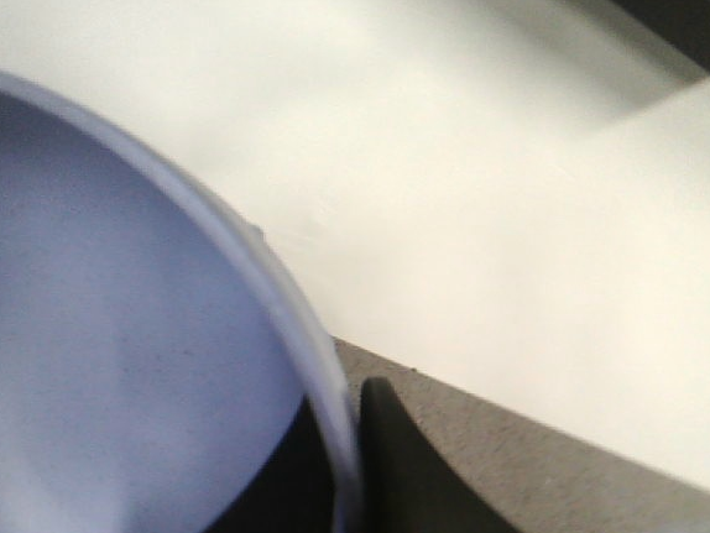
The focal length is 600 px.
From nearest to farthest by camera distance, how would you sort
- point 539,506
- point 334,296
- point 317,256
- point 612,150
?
1. point 612,150
2. point 317,256
3. point 334,296
4. point 539,506

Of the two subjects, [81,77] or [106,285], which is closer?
[106,285]

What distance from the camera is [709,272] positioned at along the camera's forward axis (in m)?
0.393

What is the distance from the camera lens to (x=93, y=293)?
14.9 cm

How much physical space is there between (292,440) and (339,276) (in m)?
0.328

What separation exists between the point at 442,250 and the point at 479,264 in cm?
2.8

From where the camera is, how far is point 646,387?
0.490 metres

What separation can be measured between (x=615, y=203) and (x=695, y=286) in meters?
0.100

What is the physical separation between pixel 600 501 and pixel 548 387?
109mm

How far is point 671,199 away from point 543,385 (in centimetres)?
20.6

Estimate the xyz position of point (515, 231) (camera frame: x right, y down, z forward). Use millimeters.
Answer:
(99, -22, 376)

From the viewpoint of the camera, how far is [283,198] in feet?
1.208

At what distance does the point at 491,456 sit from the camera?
48.5cm

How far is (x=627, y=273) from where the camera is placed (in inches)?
15.69

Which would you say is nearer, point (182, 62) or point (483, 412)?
point (182, 62)

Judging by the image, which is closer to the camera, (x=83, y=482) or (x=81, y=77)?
(x=83, y=482)

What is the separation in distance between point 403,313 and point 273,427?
1.005 feet

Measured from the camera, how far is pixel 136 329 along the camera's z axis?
14.9cm

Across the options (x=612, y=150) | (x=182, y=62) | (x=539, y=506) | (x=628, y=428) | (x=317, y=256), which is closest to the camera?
(x=182, y=62)

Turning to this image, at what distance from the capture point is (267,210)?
0.377 metres

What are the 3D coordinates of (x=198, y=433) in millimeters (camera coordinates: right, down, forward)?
(-38, 41, 149)

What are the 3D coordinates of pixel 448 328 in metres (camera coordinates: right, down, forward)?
(0.070, 0.046, 0.455)

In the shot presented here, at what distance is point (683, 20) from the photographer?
20.7cm
